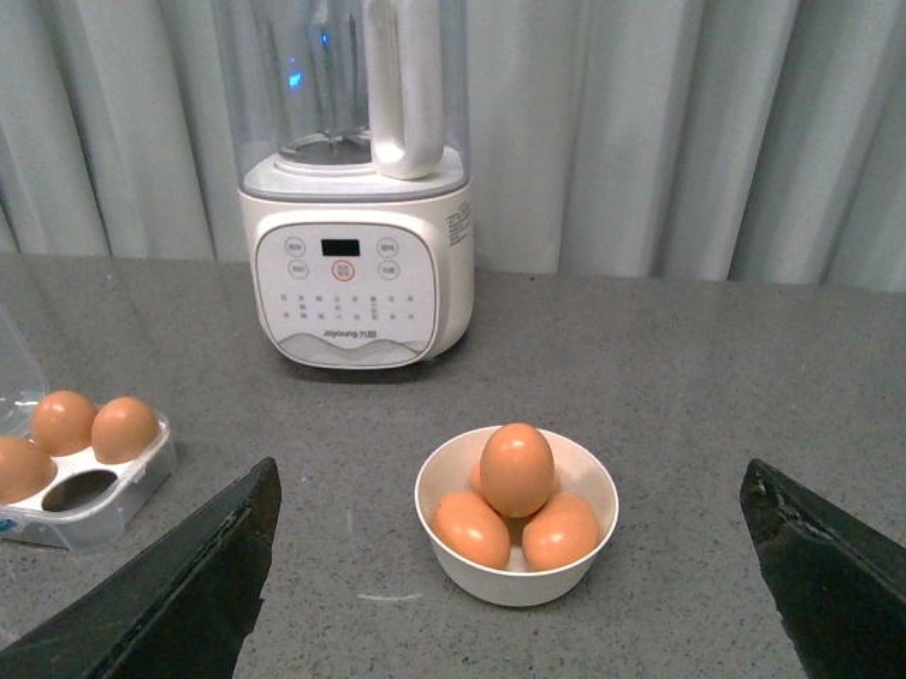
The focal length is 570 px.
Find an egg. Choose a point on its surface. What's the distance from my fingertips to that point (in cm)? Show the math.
Where the fingertips would meet: at (498, 473), depth: about 10.0 cm
Egg: at (123, 430), depth: about 37.6 cm
Ahead = object depth - fingertip depth = 37.6 - 10.0 = 27.6 cm
Right of the fingertips: about -23.0 cm
Down from the fingertips: about 3.4 cm
Total distance = sqrt(ahead^2 + right^2 + down^2) = sqrt(27.6^2 + (-23.0)^2 + 3.4^2) = 36.1 cm
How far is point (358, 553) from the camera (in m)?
0.35
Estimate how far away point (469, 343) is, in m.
0.57
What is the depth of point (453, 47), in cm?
42.3
